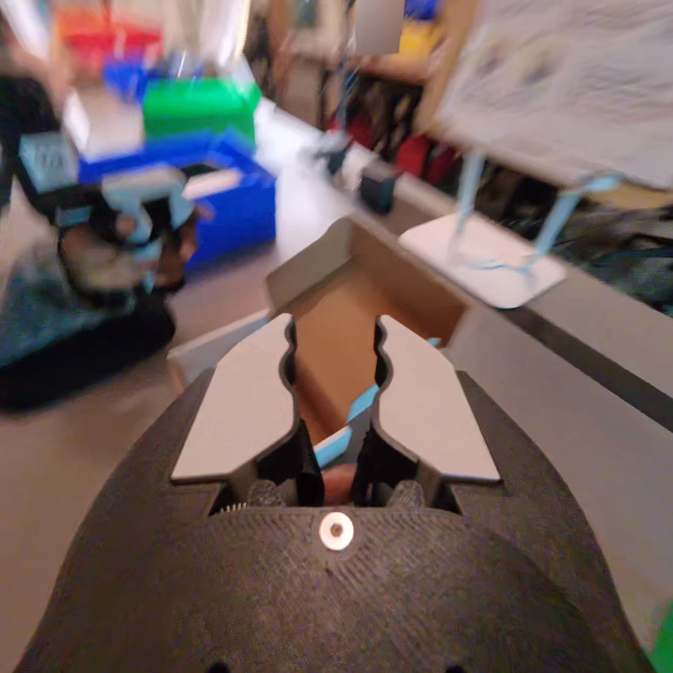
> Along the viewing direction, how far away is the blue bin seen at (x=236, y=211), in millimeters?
419 mm
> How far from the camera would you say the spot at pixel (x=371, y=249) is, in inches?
10.8 in
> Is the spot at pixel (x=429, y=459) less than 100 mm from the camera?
Yes
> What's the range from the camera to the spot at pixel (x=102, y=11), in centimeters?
301.6 cm
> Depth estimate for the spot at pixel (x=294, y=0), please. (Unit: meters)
3.941 m
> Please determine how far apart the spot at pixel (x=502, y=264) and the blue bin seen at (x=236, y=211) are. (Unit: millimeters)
418 mm
